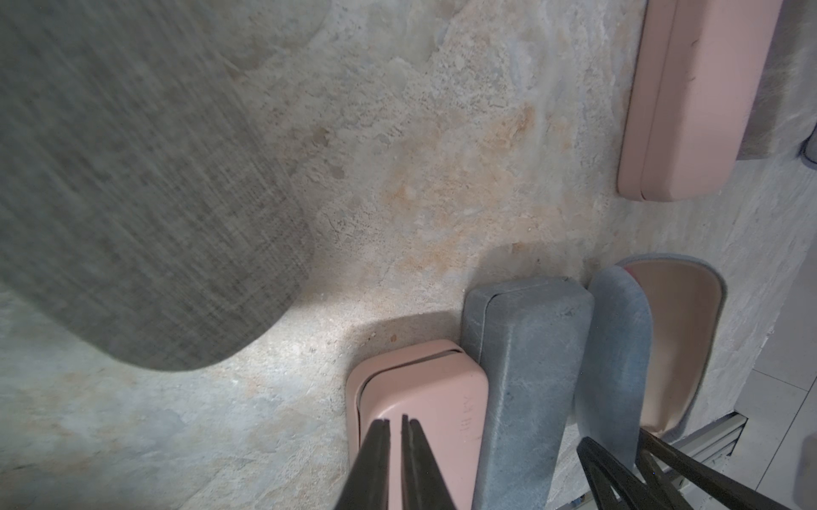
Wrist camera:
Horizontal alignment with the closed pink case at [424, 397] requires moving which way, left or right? right
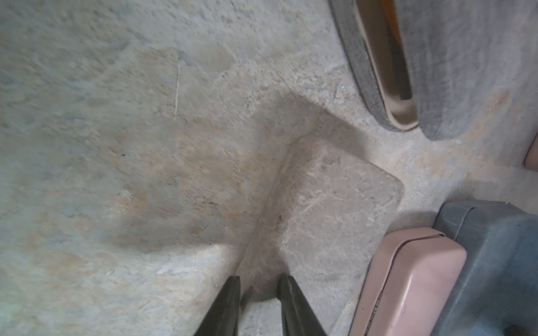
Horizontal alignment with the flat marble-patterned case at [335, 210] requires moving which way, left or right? right
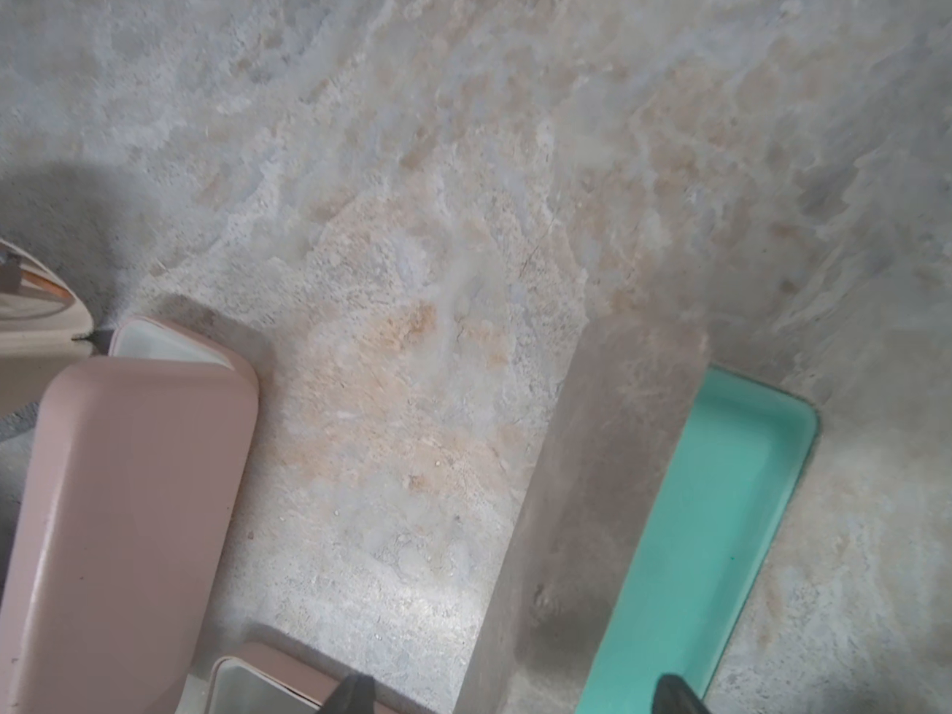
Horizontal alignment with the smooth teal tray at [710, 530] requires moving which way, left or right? right
